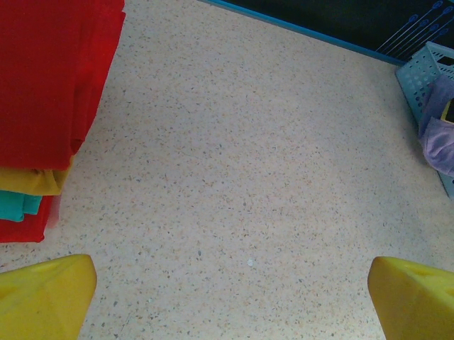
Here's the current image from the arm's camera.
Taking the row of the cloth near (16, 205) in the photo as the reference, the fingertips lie below it.
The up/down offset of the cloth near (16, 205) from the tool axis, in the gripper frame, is 4.4 cm down.
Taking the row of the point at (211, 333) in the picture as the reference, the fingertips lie above it.
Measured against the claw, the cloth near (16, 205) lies left.
